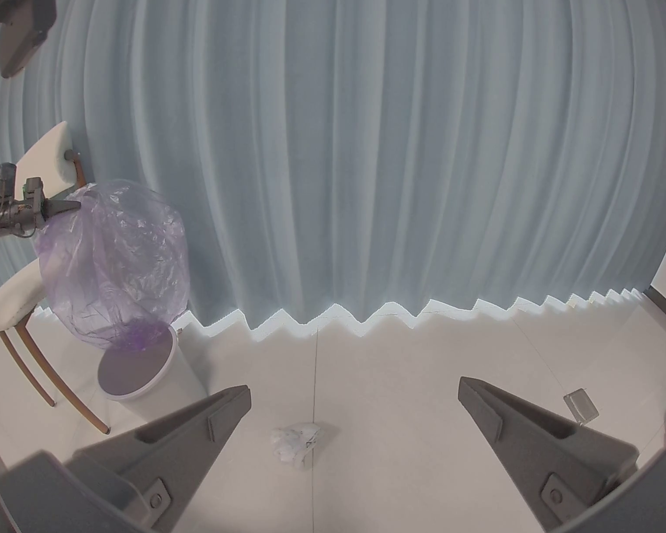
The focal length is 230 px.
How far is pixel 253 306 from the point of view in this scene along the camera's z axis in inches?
29.05

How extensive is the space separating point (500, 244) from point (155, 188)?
105.9cm

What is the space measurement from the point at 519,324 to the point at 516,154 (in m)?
0.653

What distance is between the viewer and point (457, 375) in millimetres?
586

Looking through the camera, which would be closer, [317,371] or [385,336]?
[317,371]

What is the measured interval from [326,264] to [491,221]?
54.4 cm

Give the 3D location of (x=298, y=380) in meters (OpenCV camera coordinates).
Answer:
(-0.107, 0.329, 0.618)

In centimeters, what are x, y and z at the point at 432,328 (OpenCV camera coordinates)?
(35.9, 22.5, 75.7)

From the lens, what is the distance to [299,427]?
0.459 meters

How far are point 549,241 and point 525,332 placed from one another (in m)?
0.367

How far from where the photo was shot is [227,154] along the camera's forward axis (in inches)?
20.51

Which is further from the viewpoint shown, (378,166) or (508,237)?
(508,237)

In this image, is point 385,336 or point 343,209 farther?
point 385,336

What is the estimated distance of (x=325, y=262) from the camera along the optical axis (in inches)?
28.47

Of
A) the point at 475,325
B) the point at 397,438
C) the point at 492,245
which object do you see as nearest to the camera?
the point at 397,438

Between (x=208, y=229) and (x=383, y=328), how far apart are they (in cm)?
68.1

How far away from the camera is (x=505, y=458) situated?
0.168 feet

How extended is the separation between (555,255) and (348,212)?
84.0 centimetres

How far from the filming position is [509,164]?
499 mm

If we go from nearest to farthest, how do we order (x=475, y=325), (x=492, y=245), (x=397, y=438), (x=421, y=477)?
1. (x=421, y=477)
2. (x=397, y=438)
3. (x=492, y=245)
4. (x=475, y=325)

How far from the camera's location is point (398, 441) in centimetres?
44.4

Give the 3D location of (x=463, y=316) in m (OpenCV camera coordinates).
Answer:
(0.511, 0.194, 0.792)

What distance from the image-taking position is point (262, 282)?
29.23 inches
